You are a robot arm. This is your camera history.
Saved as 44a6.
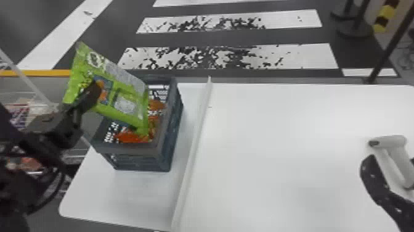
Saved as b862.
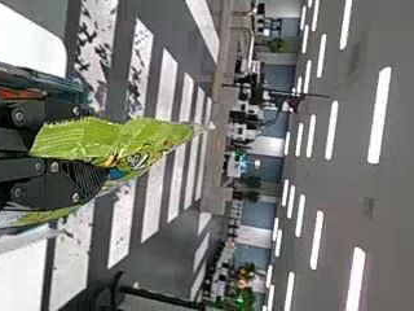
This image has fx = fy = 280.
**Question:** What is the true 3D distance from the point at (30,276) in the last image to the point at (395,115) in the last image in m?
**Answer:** 3.91

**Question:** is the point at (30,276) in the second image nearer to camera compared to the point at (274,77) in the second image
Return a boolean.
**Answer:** true

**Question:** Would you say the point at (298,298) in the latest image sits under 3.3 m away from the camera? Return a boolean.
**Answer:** false

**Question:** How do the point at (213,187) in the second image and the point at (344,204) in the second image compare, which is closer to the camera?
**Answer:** point at (344,204) in the second image

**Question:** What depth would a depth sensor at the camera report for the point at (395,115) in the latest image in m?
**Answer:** 3.39

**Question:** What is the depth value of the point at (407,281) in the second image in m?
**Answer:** 2.67

